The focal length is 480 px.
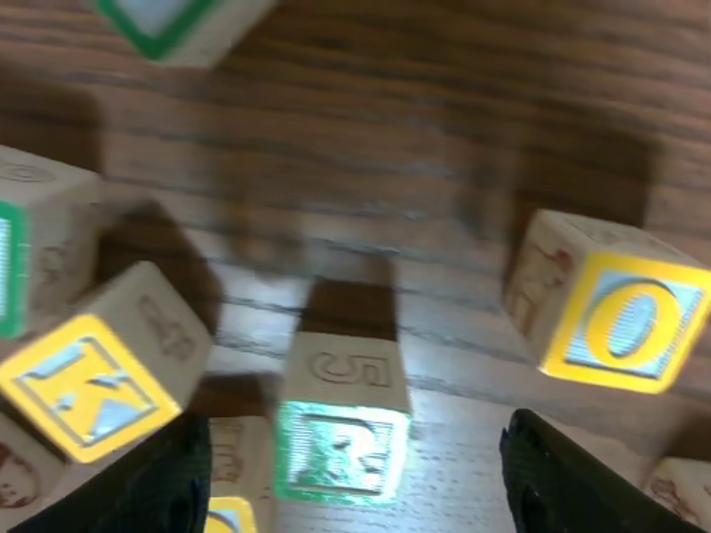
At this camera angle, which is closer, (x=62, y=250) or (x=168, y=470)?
(x=168, y=470)

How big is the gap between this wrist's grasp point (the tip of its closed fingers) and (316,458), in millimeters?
21

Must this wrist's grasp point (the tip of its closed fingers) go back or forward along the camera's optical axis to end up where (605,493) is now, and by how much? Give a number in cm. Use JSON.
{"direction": "back", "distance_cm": 3.2}

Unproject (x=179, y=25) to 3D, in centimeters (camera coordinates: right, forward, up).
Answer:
(-2.8, 7.7, 3.9)

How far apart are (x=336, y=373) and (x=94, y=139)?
8.0 centimetres

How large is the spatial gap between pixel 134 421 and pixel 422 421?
3.17 inches

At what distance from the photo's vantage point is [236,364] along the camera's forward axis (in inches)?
5.38

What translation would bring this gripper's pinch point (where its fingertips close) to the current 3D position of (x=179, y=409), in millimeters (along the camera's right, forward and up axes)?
(-37, 11, 2)

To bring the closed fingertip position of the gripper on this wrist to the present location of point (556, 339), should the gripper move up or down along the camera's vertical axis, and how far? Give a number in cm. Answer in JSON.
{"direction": "up", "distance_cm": 1.9}

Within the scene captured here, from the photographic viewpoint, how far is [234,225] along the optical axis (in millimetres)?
121

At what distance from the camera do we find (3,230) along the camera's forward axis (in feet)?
0.29

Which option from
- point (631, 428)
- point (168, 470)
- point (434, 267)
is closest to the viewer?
point (168, 470)

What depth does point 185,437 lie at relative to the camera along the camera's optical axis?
0.09 m

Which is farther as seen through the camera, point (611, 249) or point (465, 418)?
point (465, 418)

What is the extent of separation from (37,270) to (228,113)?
2.08 inches

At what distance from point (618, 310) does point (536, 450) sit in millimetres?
39

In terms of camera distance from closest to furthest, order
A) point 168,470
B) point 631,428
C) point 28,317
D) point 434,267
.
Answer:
point 168,470, point 28,317, point 434,267, point 631,428

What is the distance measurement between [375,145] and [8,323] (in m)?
0.09

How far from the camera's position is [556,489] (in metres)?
0.07

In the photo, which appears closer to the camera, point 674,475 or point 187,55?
point 187,55

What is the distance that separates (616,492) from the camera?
0.06m

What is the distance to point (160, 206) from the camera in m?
0.12

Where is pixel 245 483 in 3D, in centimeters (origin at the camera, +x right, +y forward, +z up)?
(-2.8, 12.1, -5.5)

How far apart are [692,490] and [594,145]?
10.7 centimetres

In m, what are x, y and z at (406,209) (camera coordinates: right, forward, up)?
(0.013, 0.121, 0.014)

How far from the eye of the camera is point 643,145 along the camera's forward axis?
0.378ft

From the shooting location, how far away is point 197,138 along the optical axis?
0.11 m
